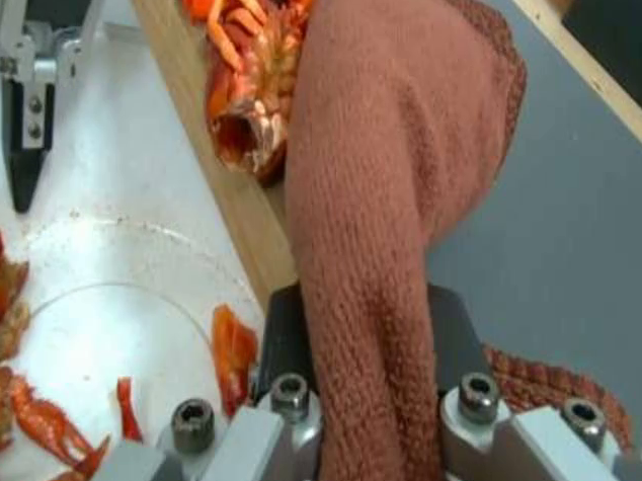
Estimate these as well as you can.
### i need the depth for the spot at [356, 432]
Approx. 90 millimeters.

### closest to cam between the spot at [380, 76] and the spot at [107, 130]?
The spot at [380, 76].

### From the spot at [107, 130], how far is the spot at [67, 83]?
Approx. 30 millimeters.

